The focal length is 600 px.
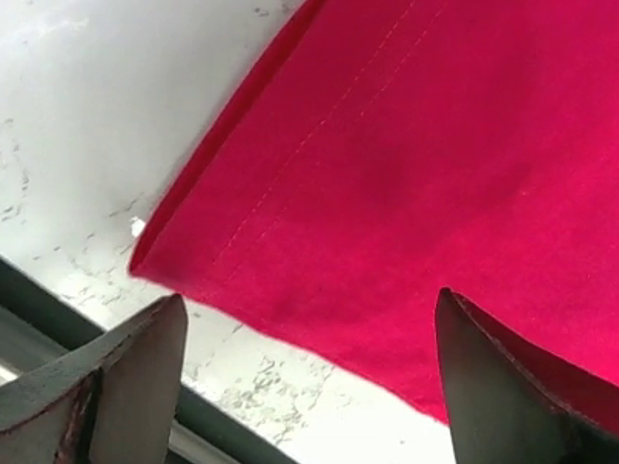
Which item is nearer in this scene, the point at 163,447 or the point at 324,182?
the point at 163,447

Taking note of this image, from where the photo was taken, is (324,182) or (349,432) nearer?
(324,182)

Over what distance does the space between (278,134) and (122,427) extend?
7.4cm

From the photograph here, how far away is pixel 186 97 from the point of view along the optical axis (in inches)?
5.42

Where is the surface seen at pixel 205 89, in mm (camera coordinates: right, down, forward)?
(-24, -32, 137)

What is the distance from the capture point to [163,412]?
0.13 m

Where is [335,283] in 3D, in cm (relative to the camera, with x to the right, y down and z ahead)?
(0.7, 1.4, 16.9)

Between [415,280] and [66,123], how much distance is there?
101 mm

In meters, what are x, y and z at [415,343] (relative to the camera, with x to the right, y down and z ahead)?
(0.033, 0.035, 0.187)

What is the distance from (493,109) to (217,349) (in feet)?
0.34

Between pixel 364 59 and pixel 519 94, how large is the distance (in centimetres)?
4.0

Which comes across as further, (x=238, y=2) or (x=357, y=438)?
(x=357, y=438)

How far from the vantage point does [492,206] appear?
162mm

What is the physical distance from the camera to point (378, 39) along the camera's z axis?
5.28 inches

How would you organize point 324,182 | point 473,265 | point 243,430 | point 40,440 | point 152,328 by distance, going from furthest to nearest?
1. point 243,430
2. point 473,265
3. point 324,182
4. point 152,328
5. point 40,440

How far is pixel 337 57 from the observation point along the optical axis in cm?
13.6

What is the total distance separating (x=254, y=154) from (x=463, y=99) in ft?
0.17

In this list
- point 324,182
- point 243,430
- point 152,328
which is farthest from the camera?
point 243,430

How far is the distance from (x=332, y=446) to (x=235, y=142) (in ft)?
0.40

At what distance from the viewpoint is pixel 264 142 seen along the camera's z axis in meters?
0.14

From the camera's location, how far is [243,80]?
13.7 cm

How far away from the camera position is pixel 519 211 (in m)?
0.16

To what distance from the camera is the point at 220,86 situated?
0.450ft
